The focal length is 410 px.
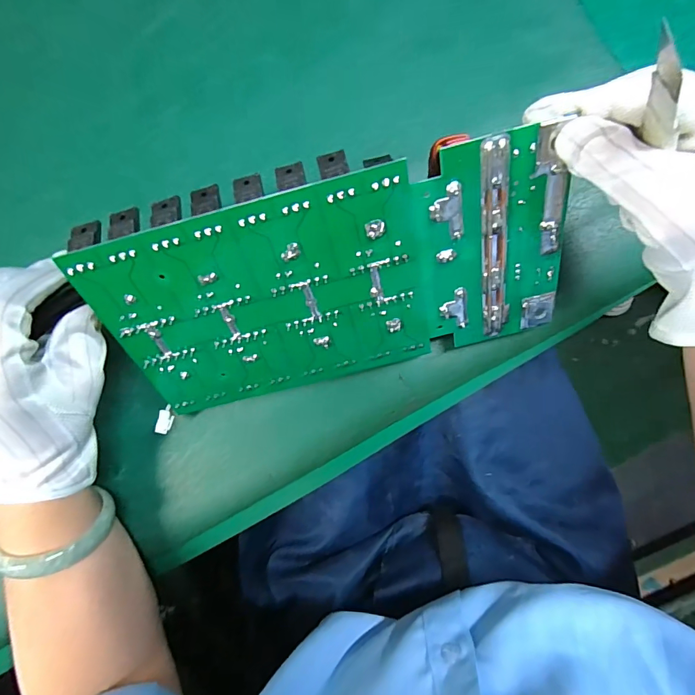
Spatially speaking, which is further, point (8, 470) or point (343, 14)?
point (343, 14)

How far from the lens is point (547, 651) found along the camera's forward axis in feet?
0.795

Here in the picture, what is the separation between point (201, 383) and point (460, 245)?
186 millimetres

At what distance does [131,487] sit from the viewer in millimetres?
315

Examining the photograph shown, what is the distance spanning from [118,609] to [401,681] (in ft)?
0.643

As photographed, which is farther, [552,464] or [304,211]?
[552,464]

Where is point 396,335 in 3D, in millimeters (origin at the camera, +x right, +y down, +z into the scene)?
(32, -8, 267)

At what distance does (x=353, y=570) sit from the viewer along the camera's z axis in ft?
1.266

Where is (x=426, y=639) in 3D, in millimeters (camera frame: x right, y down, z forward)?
(51, 191, 268)

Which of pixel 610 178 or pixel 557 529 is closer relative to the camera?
pixel 610 178

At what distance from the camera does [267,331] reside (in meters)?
0.254

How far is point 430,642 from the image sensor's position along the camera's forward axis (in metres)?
0.265

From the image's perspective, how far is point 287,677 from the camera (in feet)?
0.865

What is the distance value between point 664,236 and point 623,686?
9.23 inches

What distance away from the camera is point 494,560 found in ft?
1.201

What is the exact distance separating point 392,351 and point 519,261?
9.5 centimetres

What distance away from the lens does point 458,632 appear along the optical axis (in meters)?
0.266

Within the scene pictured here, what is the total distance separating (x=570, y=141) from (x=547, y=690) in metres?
0.282

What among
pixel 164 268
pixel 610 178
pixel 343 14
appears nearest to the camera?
pixel 610 178

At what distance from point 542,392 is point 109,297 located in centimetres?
36.0

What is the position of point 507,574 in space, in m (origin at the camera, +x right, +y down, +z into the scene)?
(0.139, 0.198, 0.357)

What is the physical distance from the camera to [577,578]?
37.0cm

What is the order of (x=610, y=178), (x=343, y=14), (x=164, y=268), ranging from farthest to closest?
(x=343, y=14) > (x=164, y=268) > (x=610, y=178)
